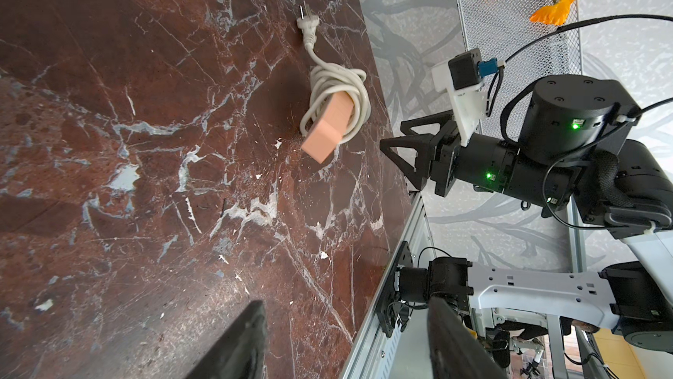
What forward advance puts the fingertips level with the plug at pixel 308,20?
Roughly 37.7 centimeters
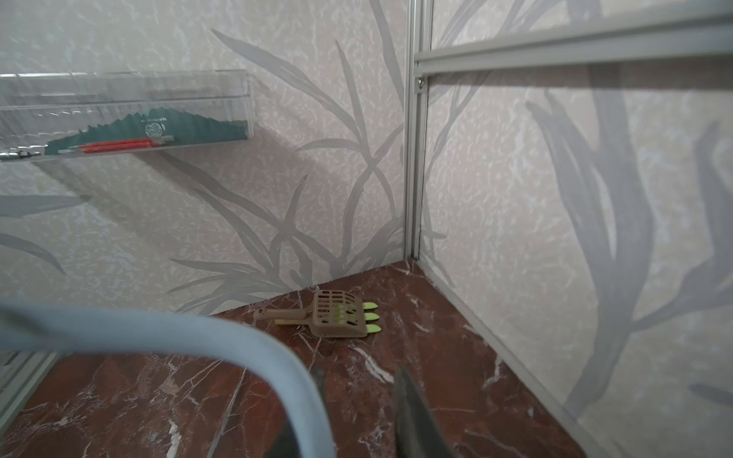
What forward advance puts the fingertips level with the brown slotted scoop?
Roughly 27.3 centimeters
